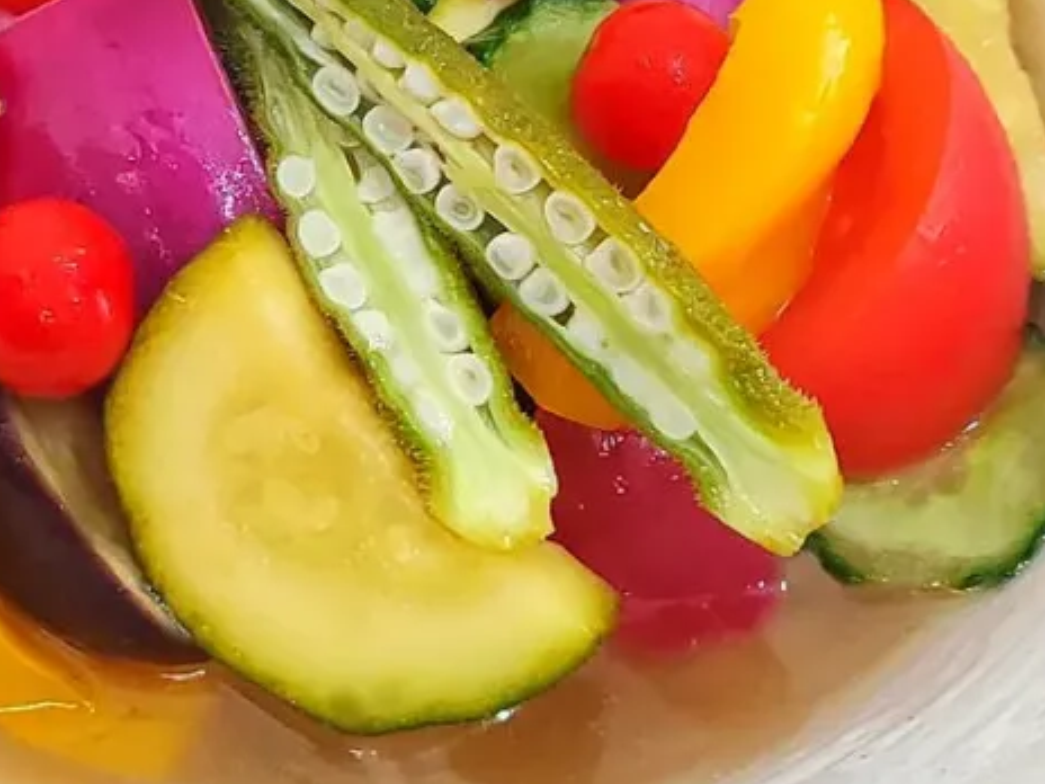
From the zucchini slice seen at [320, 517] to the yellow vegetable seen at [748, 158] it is 5.0 centimeters.
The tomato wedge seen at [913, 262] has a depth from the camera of 29.8 centimeters.
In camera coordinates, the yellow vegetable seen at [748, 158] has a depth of 29.5 centimeters.
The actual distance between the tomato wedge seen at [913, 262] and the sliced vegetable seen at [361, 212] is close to 5.1 centimeters.
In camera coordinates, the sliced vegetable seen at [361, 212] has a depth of 30.6 centimeters.
